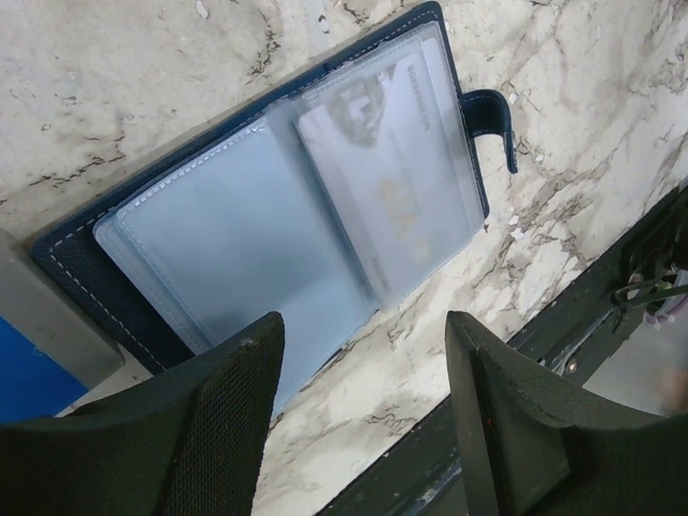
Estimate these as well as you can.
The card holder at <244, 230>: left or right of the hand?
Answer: left
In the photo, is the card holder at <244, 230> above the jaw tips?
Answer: yes
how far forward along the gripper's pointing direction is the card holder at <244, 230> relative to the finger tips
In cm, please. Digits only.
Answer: 2.0
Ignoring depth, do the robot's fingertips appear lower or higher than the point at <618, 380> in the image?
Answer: higher
